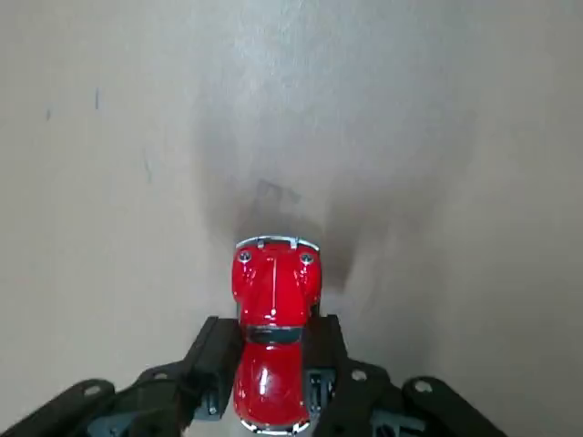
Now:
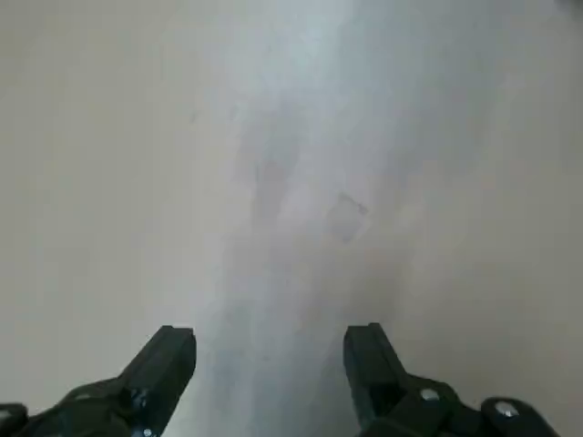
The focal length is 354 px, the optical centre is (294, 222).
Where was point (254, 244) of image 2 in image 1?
[163, 268]
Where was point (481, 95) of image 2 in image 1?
[424, 16]
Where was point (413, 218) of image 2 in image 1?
[359, 201]
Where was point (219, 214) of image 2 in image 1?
[110, 238]
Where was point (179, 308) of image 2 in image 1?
[91, 360]
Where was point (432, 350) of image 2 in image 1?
[414, 363]
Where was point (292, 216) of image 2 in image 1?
[203, 225]
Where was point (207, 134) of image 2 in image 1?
[70, 137]
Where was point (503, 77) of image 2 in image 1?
out of view
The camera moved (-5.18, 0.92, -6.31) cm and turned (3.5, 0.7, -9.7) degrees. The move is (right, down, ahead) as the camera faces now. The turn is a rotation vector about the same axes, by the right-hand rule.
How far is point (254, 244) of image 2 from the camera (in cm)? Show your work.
Match in image 1: (163, 268)
Lens distortion: small
Corrected for the turn = (163, 268) rotated by (-3.5, -0.7, 9.7) degrees = (149, 267)
Shift in x = 149 - 254 = -105 px
Pixels from centre = 149 - 294 = -145 px
Depth = (focal length * move right - pixels from centre * move ahead) / shift = (354 * (-5.18) - (-145) * (-6.31)) / (-105) = (-1833.72 - 914.95) / (-105) = -2748.67 / (-105) = 26.2 cm
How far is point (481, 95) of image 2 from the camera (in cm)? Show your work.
Match in image 1: (424, 16)
Lens distortion: small
Corrected for the turn = (424, 16) rotated by (-3.5, -0.7, 9.7) degrees = (445, 68)
Shift in x = 445 - 481 = -36 px
Pixels from centre = 445 - 294 = 151 px
Depth = (focal length * move right - pixels from centre * move ahead) / shift = (354 * (-5.18) - 151 * (-6.31)) / (-36) = (-1833.72 - (-952.81)) / (-36) = -880.91 / (-36) = 24.5 cm
